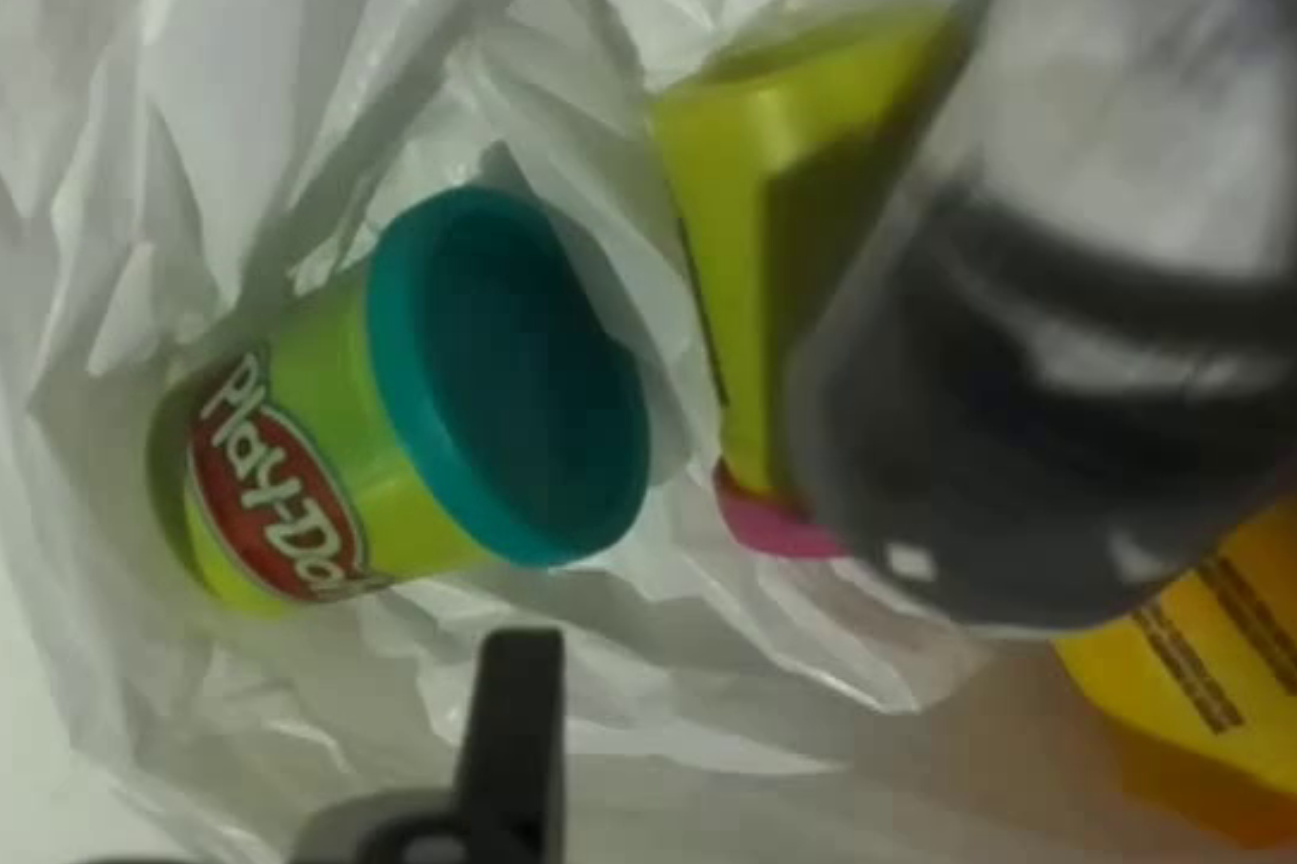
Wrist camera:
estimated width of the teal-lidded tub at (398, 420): 4 centimetres.
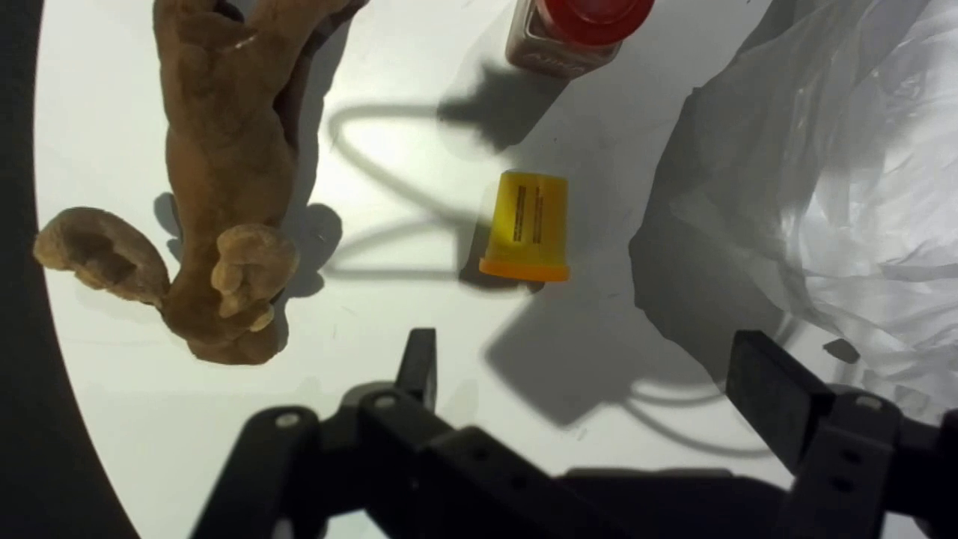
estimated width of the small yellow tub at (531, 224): 4 centimetres.
